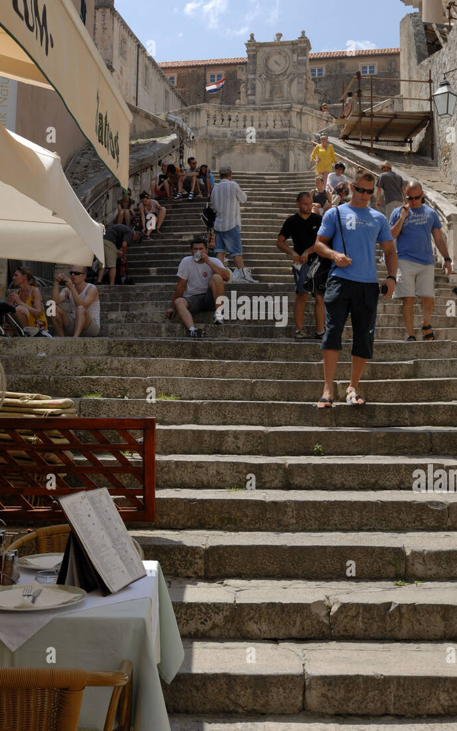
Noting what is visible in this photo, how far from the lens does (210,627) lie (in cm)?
417

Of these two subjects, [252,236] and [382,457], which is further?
[252,236]

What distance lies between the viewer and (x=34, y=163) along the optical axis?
13.0 ft

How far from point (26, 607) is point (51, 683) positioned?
0.56 metres

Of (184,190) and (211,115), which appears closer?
(184,190)

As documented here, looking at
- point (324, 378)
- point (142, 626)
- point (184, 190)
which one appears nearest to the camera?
point (142, 626)

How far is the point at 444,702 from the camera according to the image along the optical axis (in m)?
3.67

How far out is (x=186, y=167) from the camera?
29.1m

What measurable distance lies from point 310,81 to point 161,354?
37.4 meters

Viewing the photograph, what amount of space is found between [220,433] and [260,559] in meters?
1.44

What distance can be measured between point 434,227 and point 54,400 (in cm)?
502

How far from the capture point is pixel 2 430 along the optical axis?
4.61m

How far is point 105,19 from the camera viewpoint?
3216 centimetres

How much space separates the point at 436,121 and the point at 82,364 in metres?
15.9

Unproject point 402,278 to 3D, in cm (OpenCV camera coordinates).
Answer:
(186, -93, 838)

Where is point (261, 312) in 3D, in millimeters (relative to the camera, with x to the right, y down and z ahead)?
(402, -647, 9570)

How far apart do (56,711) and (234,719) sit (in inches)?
65.5

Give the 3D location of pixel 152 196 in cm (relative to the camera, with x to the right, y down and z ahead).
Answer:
(-173, -382, 1776)

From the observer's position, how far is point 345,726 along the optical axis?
3597 millimetres

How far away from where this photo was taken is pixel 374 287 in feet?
20.8

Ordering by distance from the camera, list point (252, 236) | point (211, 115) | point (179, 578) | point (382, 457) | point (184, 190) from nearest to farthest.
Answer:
point (179, 578) → point (382, 457) → point (252, 236) → point (184, 190) → point (211, 115)

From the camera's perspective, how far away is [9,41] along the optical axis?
12.4 ft

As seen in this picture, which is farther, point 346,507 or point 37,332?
point 37,332
